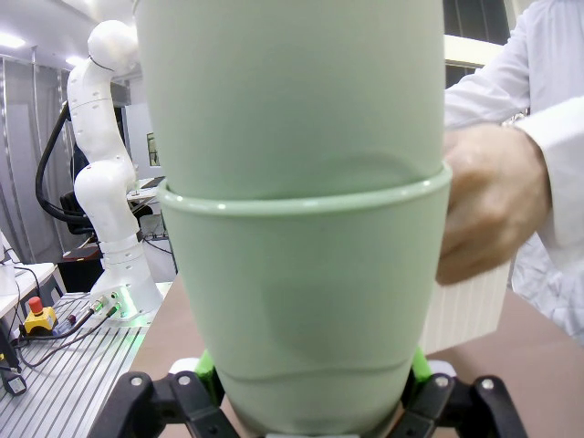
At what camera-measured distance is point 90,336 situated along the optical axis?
0.68 meters

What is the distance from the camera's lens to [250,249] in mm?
63

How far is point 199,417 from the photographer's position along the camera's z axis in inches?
3.06

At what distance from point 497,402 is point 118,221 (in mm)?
790

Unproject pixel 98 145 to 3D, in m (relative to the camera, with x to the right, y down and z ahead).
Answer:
(-0.443, -0.194, 0.638)

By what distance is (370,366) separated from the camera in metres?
0.08

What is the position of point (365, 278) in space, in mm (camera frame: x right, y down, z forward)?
(15, 10, 66)

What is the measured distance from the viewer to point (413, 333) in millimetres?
82

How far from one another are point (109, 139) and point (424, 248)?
76.9cm

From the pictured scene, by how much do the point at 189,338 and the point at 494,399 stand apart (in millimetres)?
447

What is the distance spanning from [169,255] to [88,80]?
2.03 m

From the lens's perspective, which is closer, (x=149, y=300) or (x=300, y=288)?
(x=300, y=288)

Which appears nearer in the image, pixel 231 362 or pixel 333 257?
pixel 333 257

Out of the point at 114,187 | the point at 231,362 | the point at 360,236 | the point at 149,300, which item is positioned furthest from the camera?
the point at 149,300

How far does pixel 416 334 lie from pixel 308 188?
0.05m

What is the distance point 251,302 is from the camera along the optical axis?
0.227 feet

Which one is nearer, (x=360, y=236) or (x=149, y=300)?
(x=360, y=236)

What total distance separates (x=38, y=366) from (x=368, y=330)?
0.82 metres

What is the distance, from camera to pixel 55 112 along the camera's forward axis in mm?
3417

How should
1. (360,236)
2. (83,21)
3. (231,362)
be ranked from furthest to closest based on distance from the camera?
(83,21) → (231,362) → (360,236)

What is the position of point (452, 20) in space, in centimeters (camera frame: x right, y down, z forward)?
(295.2, -389.1, 466.3)

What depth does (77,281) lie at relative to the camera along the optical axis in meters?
2.06

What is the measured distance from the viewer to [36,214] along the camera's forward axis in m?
3.14
